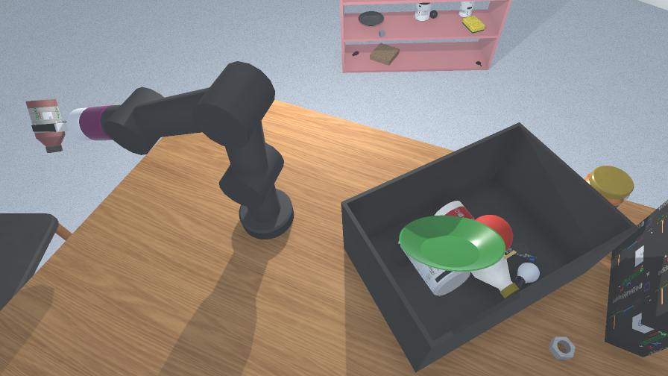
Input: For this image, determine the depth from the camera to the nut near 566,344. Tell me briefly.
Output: Roughly 64.6cm from the viewpoint.
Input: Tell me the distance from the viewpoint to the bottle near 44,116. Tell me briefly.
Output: Estimated at 81.7cm.
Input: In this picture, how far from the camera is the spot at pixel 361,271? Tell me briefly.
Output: Close to 71.1cm.
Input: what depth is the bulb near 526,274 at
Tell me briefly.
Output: Roughly 69.4cm.
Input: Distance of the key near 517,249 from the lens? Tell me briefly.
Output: 69.3cm or so.
